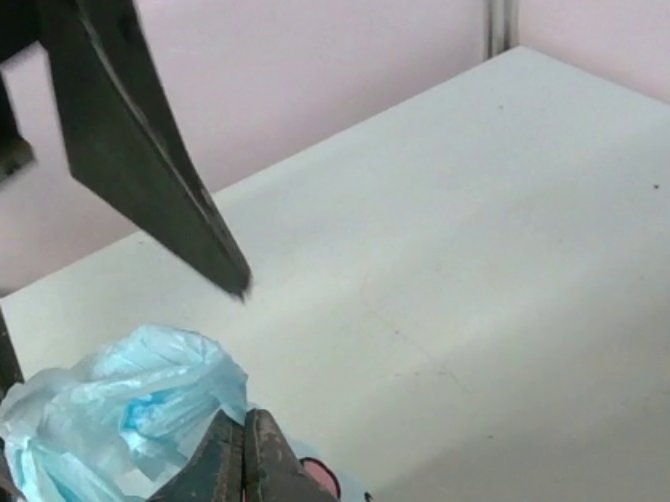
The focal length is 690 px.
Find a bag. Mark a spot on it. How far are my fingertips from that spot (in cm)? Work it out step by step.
Where the fingertips would meet: at (244, 424), depth ~ 14.9 cm
Bag: at (107, 422), depth ~ 13.2 cm
Ahead = object depth - fingertip depth = 13.2 - 14.9 = -1.7 cm
Right of the fingertips ~ -2.6 cm
Down from the fingertips ~ -0.2 cm
Straight-line distance = sqrt(ahead**2 + right**2 + down**2) = sqrt((-1.7)**2 + (-2.6)**2 + (-0.2)**2) = 3.1 cm
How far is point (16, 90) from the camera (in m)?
0.685
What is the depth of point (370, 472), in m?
0.497
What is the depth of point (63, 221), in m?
0.792
